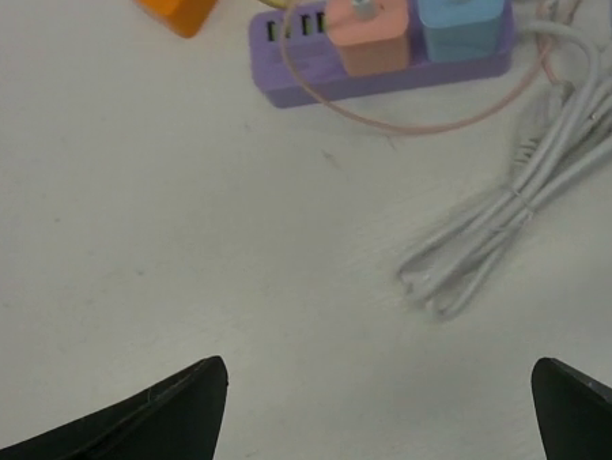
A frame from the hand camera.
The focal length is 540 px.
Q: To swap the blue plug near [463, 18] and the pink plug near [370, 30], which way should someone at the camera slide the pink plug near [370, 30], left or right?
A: right
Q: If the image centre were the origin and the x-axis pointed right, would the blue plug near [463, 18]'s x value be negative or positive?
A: positive
